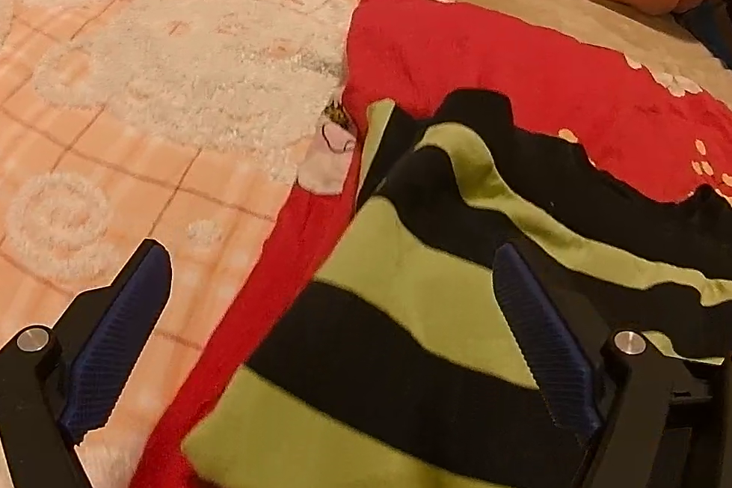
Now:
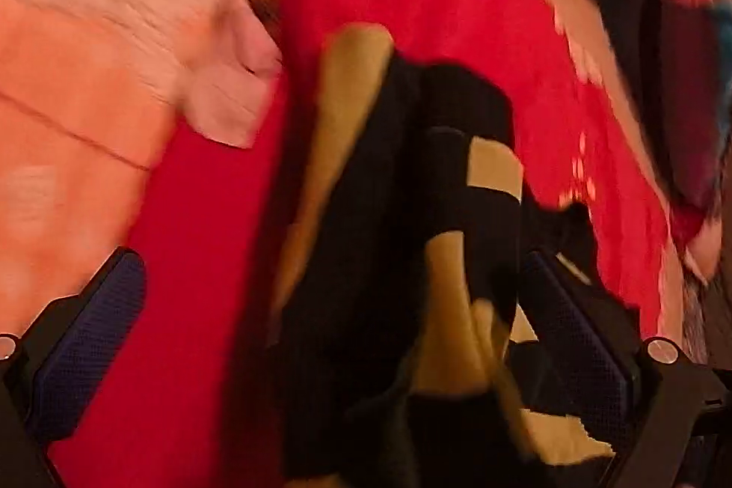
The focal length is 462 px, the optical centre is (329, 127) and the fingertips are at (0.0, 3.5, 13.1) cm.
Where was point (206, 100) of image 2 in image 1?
[311, 174]
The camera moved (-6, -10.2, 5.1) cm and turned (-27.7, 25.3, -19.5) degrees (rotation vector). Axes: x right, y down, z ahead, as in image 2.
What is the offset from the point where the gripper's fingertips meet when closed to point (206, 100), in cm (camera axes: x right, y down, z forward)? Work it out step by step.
In image 1: (311, 174)
Lens distortion: small
Without the rotation = (311, 174) rotated by (27.7, -25.3, 19.5) degrees = (102, -120)
Disparity in y = -120 − 100 = -220 px
Pixels from centre = -120 − 127 = -247 px
Depth = (focal length × move down − pixels from centre × move ahead) / disparity = (462 × (-10.2) − (-247) × 5.1) / (-220) = (-4712.4 − (-1259.7)) / (-220) = -3452.7 / (-220) = 15.7 cm
Right of the camera = (x − centre x) × depth / focal length = (206 − 329) × 15.7 / 462 = -4.2 cm
Down from the camera = (y − centre y) × depth / focal length = (100 − 127) × 15.7 / 462 = -0.9 cm
Offset = (right, down, depth) − fingertips = (-4.2, -0.9, 15.7) − (0.0, 3.5, 13.1) = (-4.2, -4.4, 2.6) cm
Between the fingers? no
